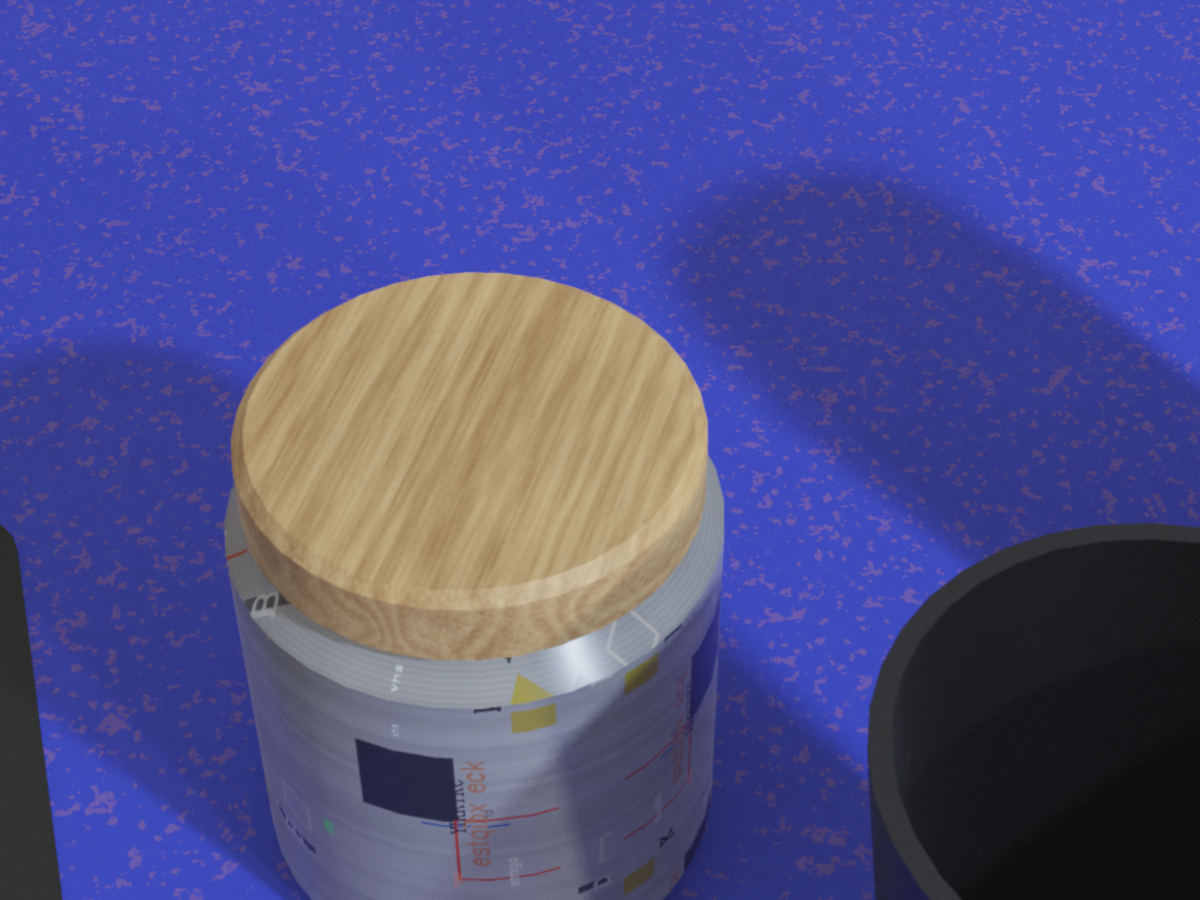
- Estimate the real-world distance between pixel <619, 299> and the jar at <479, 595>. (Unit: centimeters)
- 19.5 centimetres
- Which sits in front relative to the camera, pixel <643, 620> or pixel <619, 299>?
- pixel <643, 620>
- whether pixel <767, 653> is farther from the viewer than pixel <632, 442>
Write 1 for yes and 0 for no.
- 1
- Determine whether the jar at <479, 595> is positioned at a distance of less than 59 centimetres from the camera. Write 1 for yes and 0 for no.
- 1
